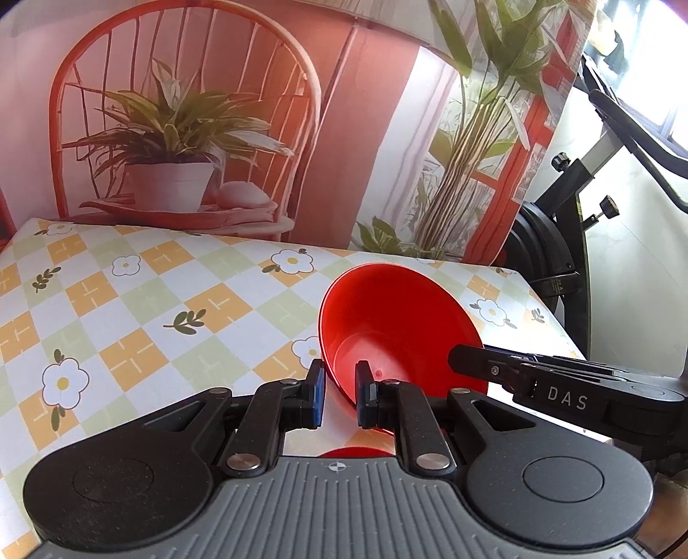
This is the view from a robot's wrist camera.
Give me the depth of pixel (173, 265). In cm, please. No need to be exact. Answer: 36
For pixel (439, 361) and pixel (182, 75), which is farther from the camera? Answer: pixel (182, 75)
Can you estimate how far pixel (182, 75) is from pixel (512, 104), in cm? No need to be exact. Answer: 55
As seen in the photo, which lies farther from the camera: pixel (512, 104) or pixel (290, 414)? Answer: pixel (512, 104)
I'm wondering how far pixel (356, 339) is from pixel (261, 173). In cm, please. No need to be exact. Answer: 37
Is it pixel (261, 173) or pixel (356, 339) that's farther from the camera? Answer: pixel (261, 173)
What distance is there between pixel (439, 361) and pixel (173, 265), in cm? No need to be exact. Answer: 32
